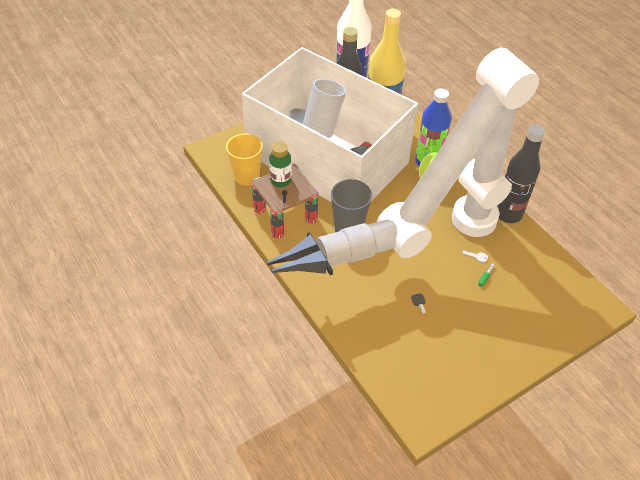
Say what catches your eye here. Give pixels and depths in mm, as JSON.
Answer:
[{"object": "cup", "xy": [244, 150], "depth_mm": 1513}, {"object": "bottle", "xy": [280, 165], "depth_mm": 1360}]

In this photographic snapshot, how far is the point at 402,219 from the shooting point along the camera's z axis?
4.138ft

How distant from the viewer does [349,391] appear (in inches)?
83.25

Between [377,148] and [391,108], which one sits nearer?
[377,148]

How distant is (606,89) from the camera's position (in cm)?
302.3

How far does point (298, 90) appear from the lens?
1.62m

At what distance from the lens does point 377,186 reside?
1483 mm

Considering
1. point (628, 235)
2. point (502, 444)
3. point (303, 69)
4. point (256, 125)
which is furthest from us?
point (628, 235)

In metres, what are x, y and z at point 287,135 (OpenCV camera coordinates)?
(-0.066, -0.212, 1.440)

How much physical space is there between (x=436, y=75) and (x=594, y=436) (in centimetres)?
165.6

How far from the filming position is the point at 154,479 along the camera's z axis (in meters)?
1.94

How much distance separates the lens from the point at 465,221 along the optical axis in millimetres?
1421

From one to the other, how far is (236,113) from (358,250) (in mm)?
1780

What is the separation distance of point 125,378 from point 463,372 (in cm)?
122.6

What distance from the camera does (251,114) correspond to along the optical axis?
1.47 metres

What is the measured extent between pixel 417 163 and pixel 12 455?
1377 mm

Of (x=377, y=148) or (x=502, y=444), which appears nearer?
(x=377, y=148)

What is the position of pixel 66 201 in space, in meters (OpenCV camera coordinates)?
(-0.916, -0.139, 2.565)
